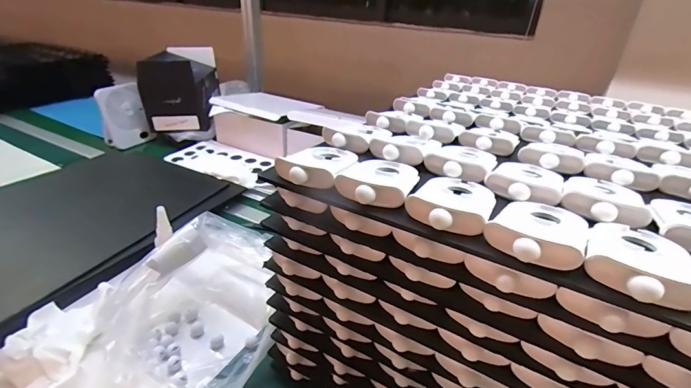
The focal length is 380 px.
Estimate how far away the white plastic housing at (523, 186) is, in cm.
33.6
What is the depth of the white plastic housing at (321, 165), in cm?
35.2
